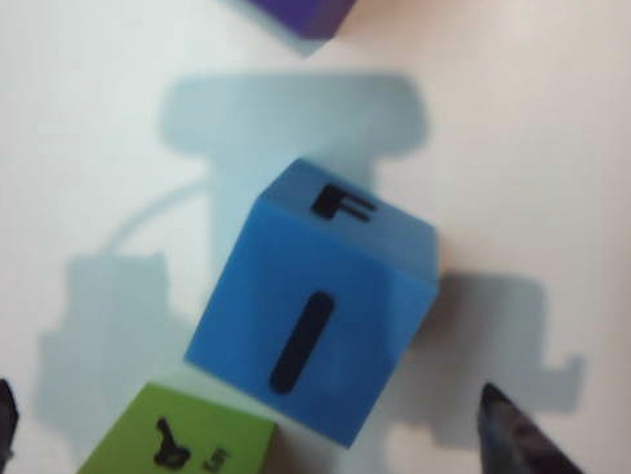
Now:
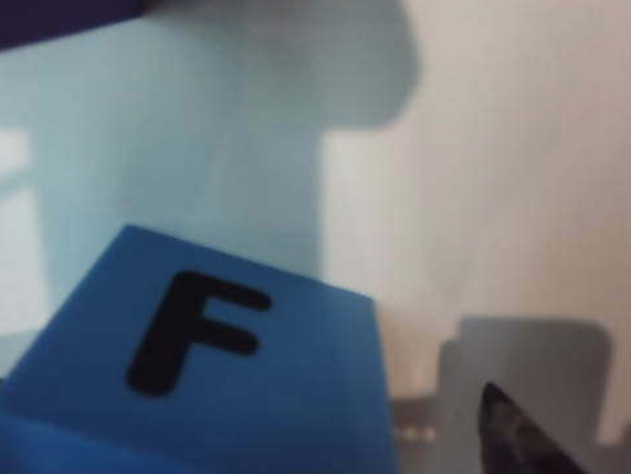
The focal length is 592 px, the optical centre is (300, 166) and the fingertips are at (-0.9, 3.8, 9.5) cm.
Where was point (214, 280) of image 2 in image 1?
[345, 192]
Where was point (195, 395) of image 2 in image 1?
[342, 225]
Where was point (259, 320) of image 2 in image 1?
[370, 213]
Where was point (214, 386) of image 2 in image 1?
[350, 225]
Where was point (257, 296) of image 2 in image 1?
[368, 204]
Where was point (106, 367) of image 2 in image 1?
[302, 202]
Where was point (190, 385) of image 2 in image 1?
[340, 222]
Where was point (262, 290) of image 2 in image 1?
[371, 204]
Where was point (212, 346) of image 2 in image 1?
[348, 213]
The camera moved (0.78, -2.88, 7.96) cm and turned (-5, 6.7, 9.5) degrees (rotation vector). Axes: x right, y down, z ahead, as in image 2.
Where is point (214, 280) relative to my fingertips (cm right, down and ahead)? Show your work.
Same point in image 1: (345, 192)
Lens distortion: small
Corrected for the turn = (345, 192) rotated by (5, -6.7, -9.5) degrees = (275, 138)
Parallax in y = 138 - 280 = -142 px
Pixels from centre = 138 - 166 = -28 px
Depth = (focal length · move down - pixels from centre · move ahead) / parallax = (592 · (-2.88) - (-28) · 7.96) / (-142) = (-1704.96 - (-222.88)) / (-142) = -1482.08 / (-142) = 10.4 cm
Right of the camera = (x - centre x) · depth / focal length = (214 - 300) · 10.4 / 592 = -1.5 cm
Down from the camera = (y - centre y) · depth / focal length = (280 - 166) · 10.4 / 592 = 2.0 cm
Offset = (right, down, depth) - fingertips = (-1.5, 2.0, 10.4) - (-0.9, 3.8, 9.5) = (-0.6, -1.8, 0.9) cm
Between the fingers? no
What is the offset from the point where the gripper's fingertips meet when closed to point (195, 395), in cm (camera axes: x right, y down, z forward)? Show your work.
Same point in image 1: (342, 225)
Lens distortion: small
Corrected for the turn = (342, 225) rotated by (5, -6.7, -9.5) degrees = (278, 171)
Parallax in y = 171 - 395 = -224 px
Pixels from centre = 171 - 166 = 5 px
Depth = (focal length · move down - pixels from centre · move ahead) / parallax = (592 · (-2.88) - 5 · 7.96) / (-224) = (-1704.96 - 39.8) / (-224) = -1744.76 / (-224) = 7.8 cm
Right of the camera = (x - centre x) · depth / focal length = (195 - 300) · 7.8 / 592 = -1.4 cm
Down from the camera = (y - centre y) · depth / focal length = (395 - 166) · 7.8 / 592 = 3.0 cm
Offset = (right, down, depth) - fingertips = (-1.4, 3.0, 7.8) - (-0.9, 3.8, 9.5) = (-0.5, -0.8, -1.7) cm
Between the fingers? maybe
